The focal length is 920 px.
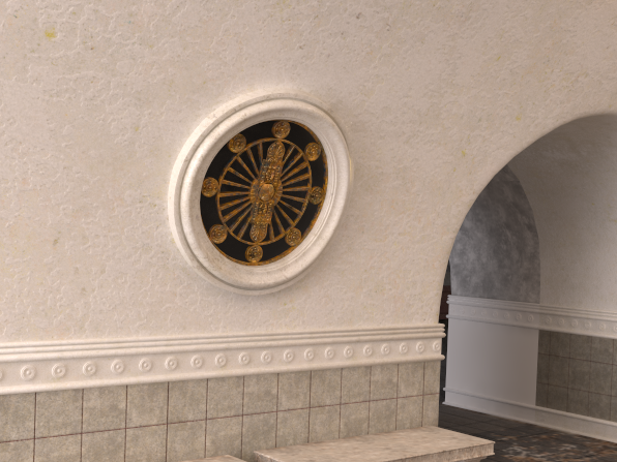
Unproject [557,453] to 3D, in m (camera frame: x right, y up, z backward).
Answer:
(2.18, -1.95, -7.86)

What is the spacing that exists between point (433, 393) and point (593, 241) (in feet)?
9.81

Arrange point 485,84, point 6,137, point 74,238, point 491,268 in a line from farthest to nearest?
point 491,268 > point 485,84 > point 74,238 > point 6,137

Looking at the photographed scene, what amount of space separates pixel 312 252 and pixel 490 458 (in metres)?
3.07

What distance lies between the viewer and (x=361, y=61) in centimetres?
535

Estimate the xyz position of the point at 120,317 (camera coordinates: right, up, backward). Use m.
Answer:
(-1.01, -0.47, -5.05)

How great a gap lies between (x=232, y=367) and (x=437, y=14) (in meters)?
2.40

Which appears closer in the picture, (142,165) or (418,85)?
(142,165)

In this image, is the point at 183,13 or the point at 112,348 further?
the point at 112,348

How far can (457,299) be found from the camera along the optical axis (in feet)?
33.0

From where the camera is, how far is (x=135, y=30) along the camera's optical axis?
179 inches

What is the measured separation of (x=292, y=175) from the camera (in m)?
5.47

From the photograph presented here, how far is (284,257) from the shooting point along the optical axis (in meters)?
5.60

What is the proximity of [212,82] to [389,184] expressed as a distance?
1.53m

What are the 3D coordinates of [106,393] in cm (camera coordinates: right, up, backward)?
(-108, -88, -500)

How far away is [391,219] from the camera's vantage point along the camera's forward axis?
6.07 meters

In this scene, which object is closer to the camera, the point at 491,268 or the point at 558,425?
the point at 558,425

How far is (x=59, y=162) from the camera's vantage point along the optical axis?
15.4ft

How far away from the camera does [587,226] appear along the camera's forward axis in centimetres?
859

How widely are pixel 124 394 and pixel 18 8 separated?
6.81 ft

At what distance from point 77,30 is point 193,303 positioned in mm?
1666

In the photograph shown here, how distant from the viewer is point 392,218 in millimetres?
6076

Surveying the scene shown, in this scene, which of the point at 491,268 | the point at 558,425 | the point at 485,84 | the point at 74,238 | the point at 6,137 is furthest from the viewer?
the point at 491,268
